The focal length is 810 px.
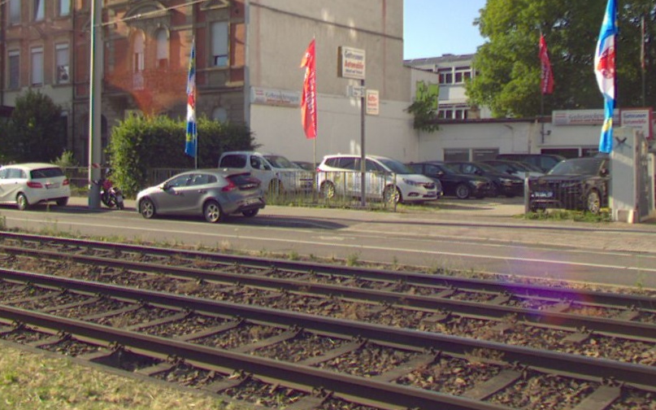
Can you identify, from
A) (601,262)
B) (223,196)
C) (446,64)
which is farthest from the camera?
(446,64)

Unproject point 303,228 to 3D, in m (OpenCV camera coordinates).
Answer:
(-0.69, 0.59, 21.54)

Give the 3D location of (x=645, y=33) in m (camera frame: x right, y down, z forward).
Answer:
(22.26, -11.82, 59.18)

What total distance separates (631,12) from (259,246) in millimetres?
61047

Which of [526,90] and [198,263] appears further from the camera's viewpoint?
[526,90]

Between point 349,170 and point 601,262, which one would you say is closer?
point 601,262

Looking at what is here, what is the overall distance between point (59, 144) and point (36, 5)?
892 cm

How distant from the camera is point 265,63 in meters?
36.6

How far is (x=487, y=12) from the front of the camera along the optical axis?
190 ft

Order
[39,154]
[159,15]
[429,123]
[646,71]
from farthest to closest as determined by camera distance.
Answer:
[646,71]
[429,123]
[39,154]
[159,15]

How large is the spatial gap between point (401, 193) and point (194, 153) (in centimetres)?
769

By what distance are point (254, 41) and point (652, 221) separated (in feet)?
64.7

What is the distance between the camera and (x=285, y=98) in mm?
37502

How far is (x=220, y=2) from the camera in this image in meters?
36.1

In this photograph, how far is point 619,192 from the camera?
21160mm

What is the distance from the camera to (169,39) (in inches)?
1493

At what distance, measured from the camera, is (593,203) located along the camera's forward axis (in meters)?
22.8

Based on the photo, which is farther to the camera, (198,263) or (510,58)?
(510,58)

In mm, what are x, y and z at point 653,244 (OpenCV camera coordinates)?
(6687, 763, 17772)

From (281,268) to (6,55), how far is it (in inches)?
1599

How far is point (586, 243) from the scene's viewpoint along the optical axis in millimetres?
18130

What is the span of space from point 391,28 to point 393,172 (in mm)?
19845

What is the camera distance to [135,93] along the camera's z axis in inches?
1472
